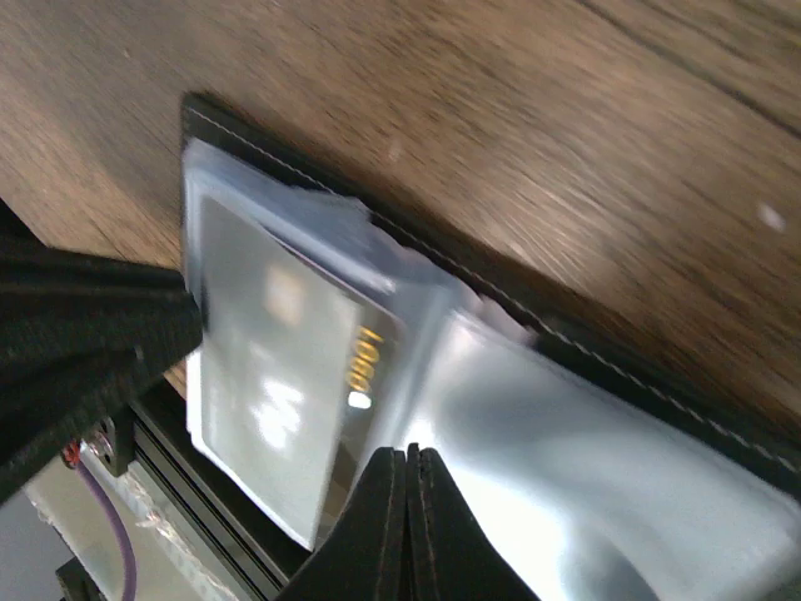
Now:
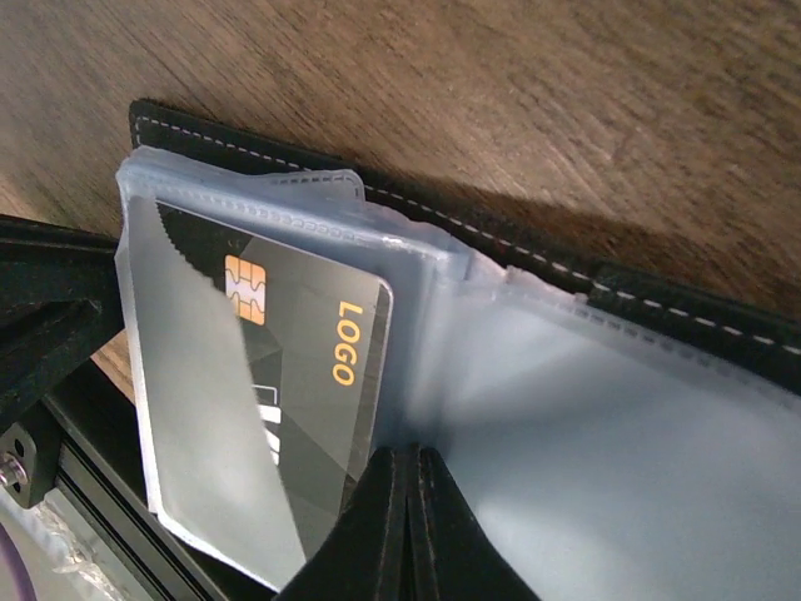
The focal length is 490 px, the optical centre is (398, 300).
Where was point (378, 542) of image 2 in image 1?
on the gripper
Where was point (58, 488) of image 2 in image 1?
[137, 461]
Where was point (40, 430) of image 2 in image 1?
[119, 413]
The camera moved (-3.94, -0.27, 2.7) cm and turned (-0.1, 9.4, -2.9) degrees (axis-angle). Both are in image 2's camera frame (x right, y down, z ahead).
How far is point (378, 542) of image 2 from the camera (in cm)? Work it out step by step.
Match in image 1: it moves with the camera, so can't triangulate
Estimated depth ≈ 6.2 cm
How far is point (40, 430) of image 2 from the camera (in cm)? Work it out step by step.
Match in image 1: (119, 413)
Lens distortion: small
Corrected for the turn = (119, 413) rotated by (0.1, -9.4, 2.9) degrees = (-6, 407)
Disparity in x = -6 - 40 = -46 px
Pixels from centre = -6 - 398 = -404 px
Depth = (focal length · move right - pixels from centre · move ahead) / disparity = (490 · (-3.94) - (-404) · 2.7) / (-46) = (-1930.6 - (-1090.8)) / (-46) = -839.8 / (-46) = 18.3 cm
